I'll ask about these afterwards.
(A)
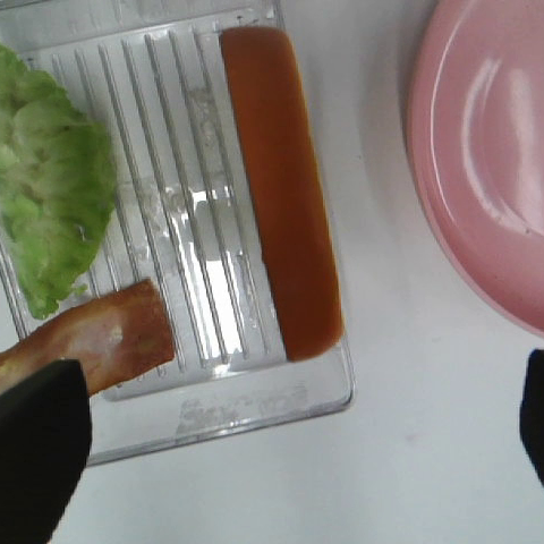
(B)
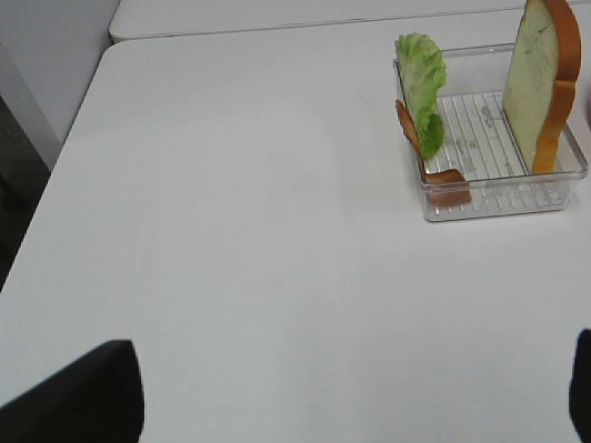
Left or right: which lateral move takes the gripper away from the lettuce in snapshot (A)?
right
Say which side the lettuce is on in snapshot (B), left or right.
right
